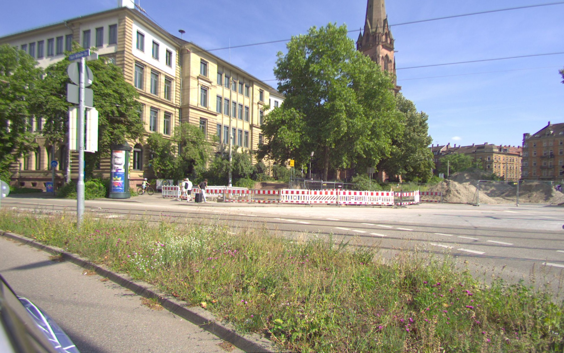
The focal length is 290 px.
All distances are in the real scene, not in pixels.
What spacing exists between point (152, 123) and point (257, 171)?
63.1ft

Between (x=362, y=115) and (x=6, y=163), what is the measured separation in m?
37.3

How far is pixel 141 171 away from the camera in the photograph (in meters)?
34.4

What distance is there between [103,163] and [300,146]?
21323mm

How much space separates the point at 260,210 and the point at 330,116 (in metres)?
18.5

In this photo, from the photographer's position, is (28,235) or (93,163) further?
(93,163)

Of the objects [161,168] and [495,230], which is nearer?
[495,230]

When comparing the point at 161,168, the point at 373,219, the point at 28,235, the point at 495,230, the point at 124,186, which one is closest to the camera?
the point at 28,235

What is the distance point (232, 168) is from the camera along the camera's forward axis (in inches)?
1158

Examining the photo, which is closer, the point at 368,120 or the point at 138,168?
the point at 368,120

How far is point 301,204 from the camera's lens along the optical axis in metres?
22.1

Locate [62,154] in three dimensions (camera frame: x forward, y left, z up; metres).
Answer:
(35.43, 25.97, 2.50)

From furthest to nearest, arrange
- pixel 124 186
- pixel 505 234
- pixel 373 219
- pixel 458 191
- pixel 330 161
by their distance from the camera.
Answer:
pixel 330 161 > pixel 458 191 > pixel 124 186 > pixel 373 219 > pixel 505 234

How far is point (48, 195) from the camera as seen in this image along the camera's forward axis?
29.5 meters

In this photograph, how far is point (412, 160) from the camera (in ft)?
136

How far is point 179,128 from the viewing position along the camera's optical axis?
32720 mm

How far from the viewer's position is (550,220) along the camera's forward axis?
1275 cm

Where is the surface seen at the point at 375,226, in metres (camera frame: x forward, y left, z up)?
(10.35, -3.45, -1.76)

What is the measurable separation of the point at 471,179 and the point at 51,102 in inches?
1774

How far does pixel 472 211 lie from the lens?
1848cm

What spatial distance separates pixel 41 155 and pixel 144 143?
17.5 metres

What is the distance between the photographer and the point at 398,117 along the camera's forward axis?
37.0m

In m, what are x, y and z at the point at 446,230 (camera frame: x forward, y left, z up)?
(9.75, -5.61, -1.78)
